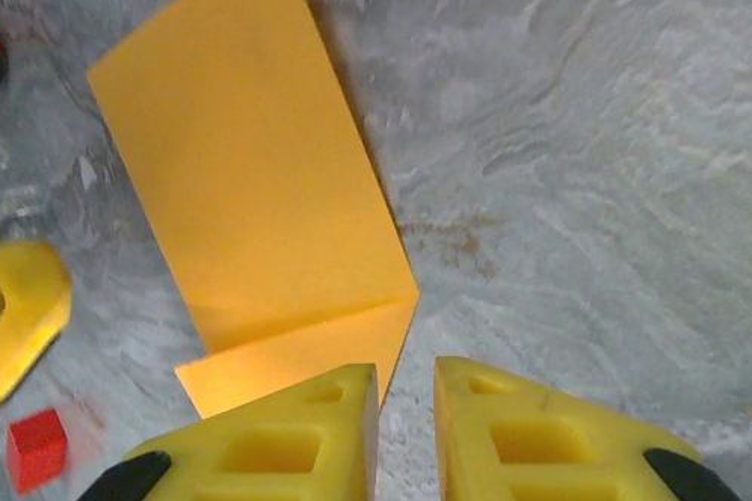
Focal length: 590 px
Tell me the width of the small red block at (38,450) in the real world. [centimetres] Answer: 4.2 centimetres
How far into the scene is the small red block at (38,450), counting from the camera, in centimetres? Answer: 41.1 centimetres
